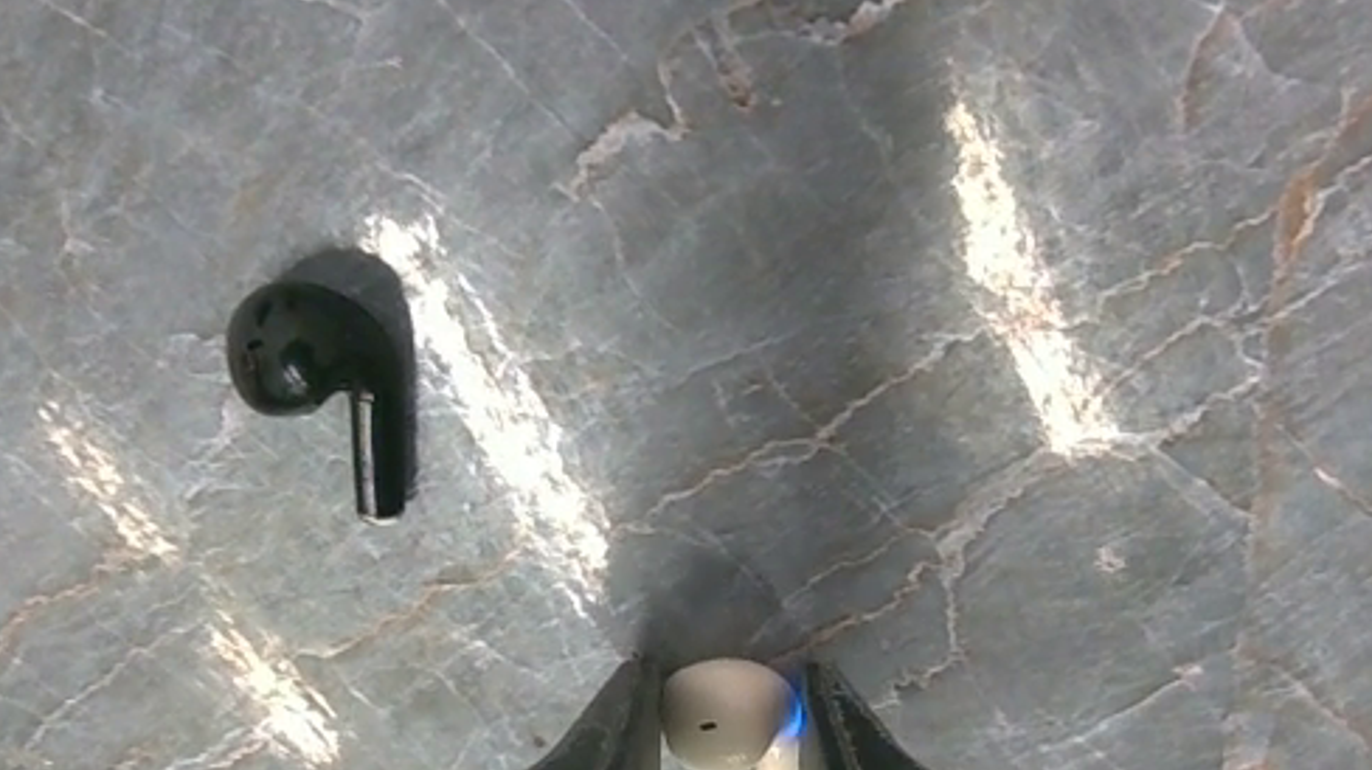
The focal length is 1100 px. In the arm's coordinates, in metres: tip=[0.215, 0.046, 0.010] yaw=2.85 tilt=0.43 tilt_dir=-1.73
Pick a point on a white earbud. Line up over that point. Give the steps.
White earbud: at (729, 709)
Spot straight below the gripper: (731, 689)
Gap right in the picture ≈ 0.000 m
Gap up in the picture ≈ -0.002 m
Picture right, in the arm's axes = (cos(yaw), sin(yaw)) = (cos(2.85), sin(2.85)) = (-0.958, 0.287)
Picture up, in the arm's axes = (-sin(yaw), cos(yaw)) = (-0.287, -0.958)
Move = gap right × picture right + gap up × picture up = 0.000 × (-0.958, 0.287) + (-0.002) × (-0.287, -0.958) = (0.001, 0.002) m
New position = tip + move = (0.215, 0.046) + (0.001, 0.002) = (0.216, 0.048) m
Distance to move = √(0.001² + 0.002²) = 0.002 m
Lined up before moving (within 0.02 m)? 0.002 < 0.02, so yes
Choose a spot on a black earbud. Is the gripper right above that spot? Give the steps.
Black earbud: at (305, 344)
Spot straight below the gripper: (731, 689)
Gap right in the picture ≈ -0.046 m
Gap up in the picture ≈ 0.051 m
Picture right, in the arm's axes = (cos(yaw), sin(yaw)) = (cos(2.85), sin(2.85)) = (-0.958, 0.287)
Picture up, in the arm's axes = (-sin(yaw), cos(yaw)) = (-0.287, -0.958)
Move = gap right × picture right + gap up × picture up = -0.046 × (-0.958, 0.287) + 0.051 × (-0.287, -0.958) = (0.029, -0.062) m
New position = tip + move = (0.215, 0.046) + (0.029, -0.062) = (0.244, -0.016) m
Distance to move = √(0.029² + (-0.062)²) = 0.068 m
Lined up (within 0.02 m)? 0.068 ≥ 0.02, so no
